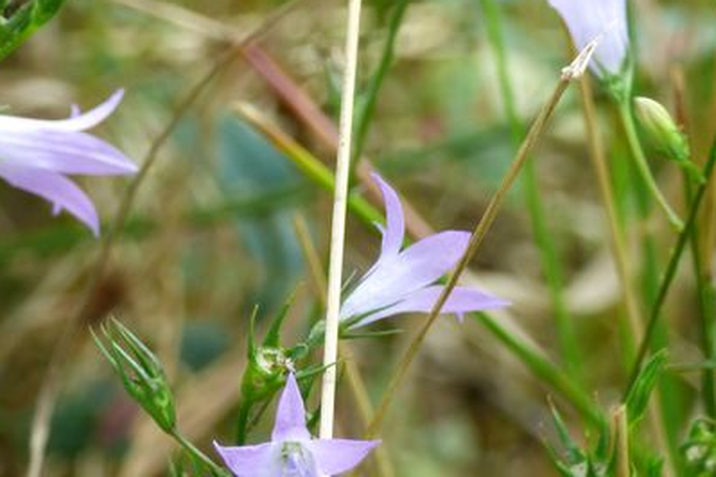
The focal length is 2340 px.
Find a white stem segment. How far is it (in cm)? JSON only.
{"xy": [341, 169], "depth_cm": 19.5}
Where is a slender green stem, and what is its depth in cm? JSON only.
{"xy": [519, 135], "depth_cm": 25.3}
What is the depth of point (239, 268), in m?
0.323
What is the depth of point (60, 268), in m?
0.306
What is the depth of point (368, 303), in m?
0.189
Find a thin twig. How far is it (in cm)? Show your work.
Location: (481, 228)
Edge pixels: (366, 433), (593, 42)
Size in the image = sqrt((593 - 366)^2 + (433 - 42)^2) = 452 px
Actual size ≈ 3.5 cm
Distance = focal length * actual size / size in the image = 2340 * 3.5 / 452 = 18.1 cm
